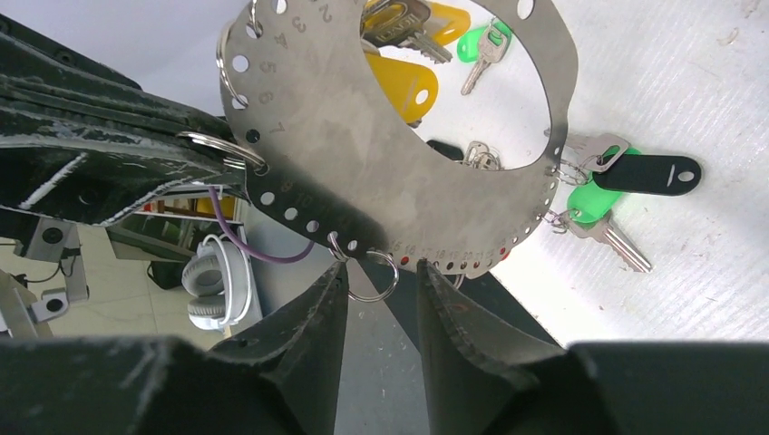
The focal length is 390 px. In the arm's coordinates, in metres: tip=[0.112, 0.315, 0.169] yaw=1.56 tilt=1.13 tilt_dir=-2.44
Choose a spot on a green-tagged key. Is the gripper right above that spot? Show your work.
Green-tagged key: pixel (591, 201)
Where the gripper would land: (587, 230)
Gap right in the picture ≈ 0.004 m
Gap up in the picture ≈ 0.018 m
Picture right, in the arm's axes = (cos(yaw), sin(yaw)) = (cos(1.56), sin(1.56)) = (0.011, 1.000)
Picture up, in the arm's axes = (-sin(yaw), cos(yaw)) = (-1.000, 0.011)
Move = gap right × picture right + gap up × picture up = 0.004 × (0.011, 1.000) + 0.018 × (-1.000, 0.011) = (-0.018, 0.004) m
Goal = tip + move = (0.112, 0.315) + (-0.018, 0.004) = (0.094, 0.319) m
Distance to move = √((-0.018)² + 0.004²) = 0.018 m
Lined up (within 0.02 m)? 0.018 < 0.02, so yes
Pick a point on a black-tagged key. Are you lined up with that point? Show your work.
Black-tagged key: pixel (666, 176)
Where the gripper would land: (587, 230)
Gap right in the picture ≈ 0.041 m
Gap up in the picture ≈ 0.033 m
Picture right, in the arm's axes = (cos(yaw), sin(yaw)) = (cos(1.56), sin(1.56)) = (0.011, 1.000)
Picture up, in the arm's axes = (-sin(yaw), cos(yaw)) = (-1.000, 0.011)
Move = gap right × picture right + gap up × picture up = 0.041 × (0.011, 1.000) + 0.033 × (-1.000, 0.011) = (-0.033, 0.041) m
Goal = tip + move = (0.112, 0.315) + (-0.033, 0.041) = (0.079, 0.356) m
Distance to move = √((-0.033)² + 0.041²) = 0.053 m
Lined up (within 0.02 m)? 0.053 ≥ 0.02, so no
